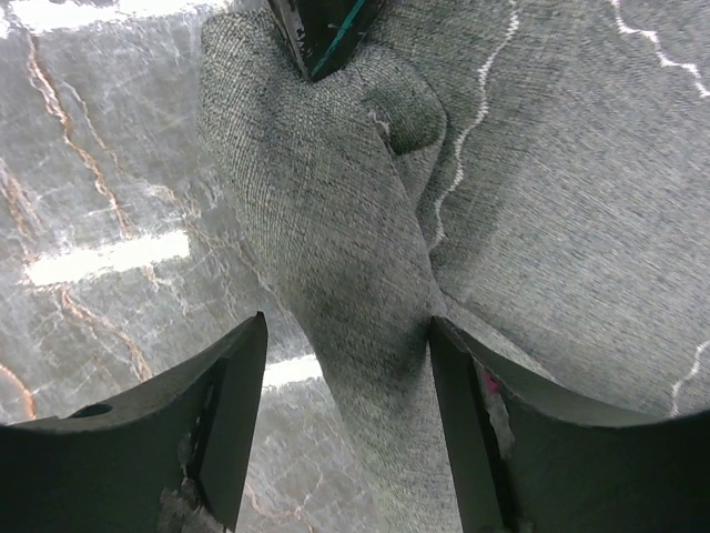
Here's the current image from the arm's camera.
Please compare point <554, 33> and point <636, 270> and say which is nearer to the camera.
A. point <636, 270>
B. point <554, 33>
B
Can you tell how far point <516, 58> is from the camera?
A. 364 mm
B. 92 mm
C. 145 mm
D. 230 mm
C
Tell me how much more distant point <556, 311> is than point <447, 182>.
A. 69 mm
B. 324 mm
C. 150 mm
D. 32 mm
D
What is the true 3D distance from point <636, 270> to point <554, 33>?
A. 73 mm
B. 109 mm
B
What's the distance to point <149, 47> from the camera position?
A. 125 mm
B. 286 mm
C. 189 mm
A
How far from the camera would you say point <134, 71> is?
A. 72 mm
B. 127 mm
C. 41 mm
B
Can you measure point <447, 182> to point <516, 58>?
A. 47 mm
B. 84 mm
A
